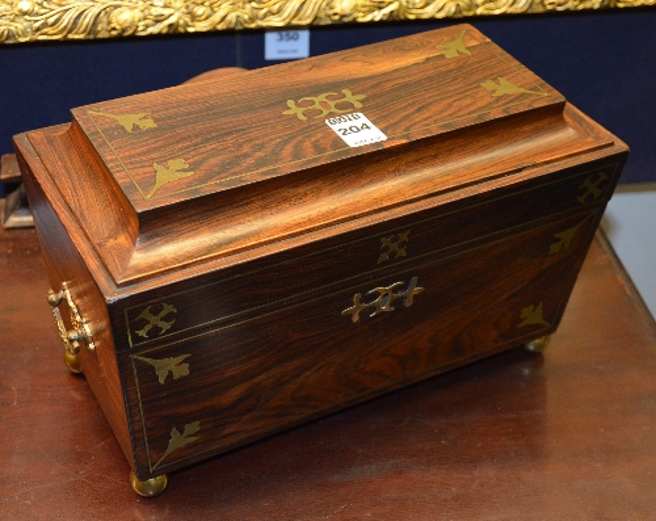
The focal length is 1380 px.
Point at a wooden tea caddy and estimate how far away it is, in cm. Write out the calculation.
Pixel: (310, 235)
Edge pixels: (53, 309), (625, 146)
Apparent span = √((625 - 53)² + (309 - 146)²) = 595 px
Real span ≈ 32.5 cm
Depth = focal length · real span / apparent span = 1380 · 32.5 / 595 = 75.4 cm
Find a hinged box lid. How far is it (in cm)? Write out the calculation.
Pixel: (299, 147)
Edge pixels: (63, 194), (559, 96)
Apparent span = √((559 - 63)² + (194 - 96)²) = 506 px
Real span ≈ 27.5 cm
Depth = focal length · real span / apparent span = 1380 · 27.5 / 506 = 75.0 cm
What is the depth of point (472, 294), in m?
0.803
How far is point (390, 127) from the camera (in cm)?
76.0
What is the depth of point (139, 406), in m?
0.728
